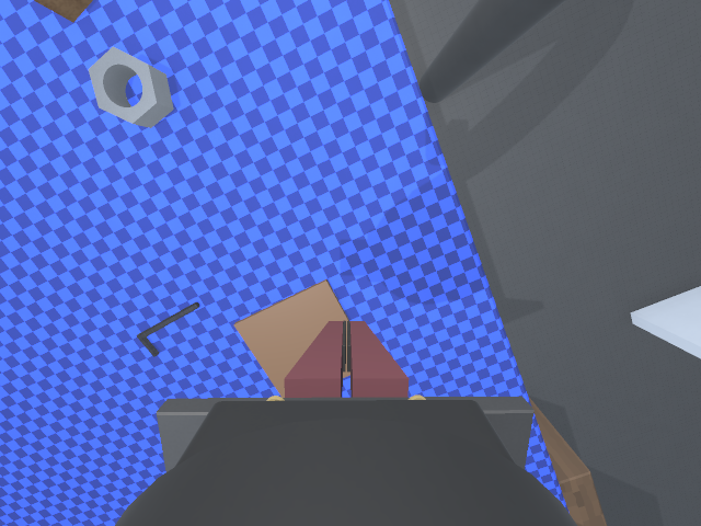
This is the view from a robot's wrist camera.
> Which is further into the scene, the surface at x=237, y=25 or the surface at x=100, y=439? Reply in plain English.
The surface at x=100, y=439 is further.
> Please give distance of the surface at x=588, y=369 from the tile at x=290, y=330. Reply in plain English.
They're about 132.7cm apart.
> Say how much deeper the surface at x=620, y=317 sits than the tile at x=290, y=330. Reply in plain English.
The gap is 84.1cm.
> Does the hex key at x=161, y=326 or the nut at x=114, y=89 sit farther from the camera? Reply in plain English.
The more distant is the hex key.
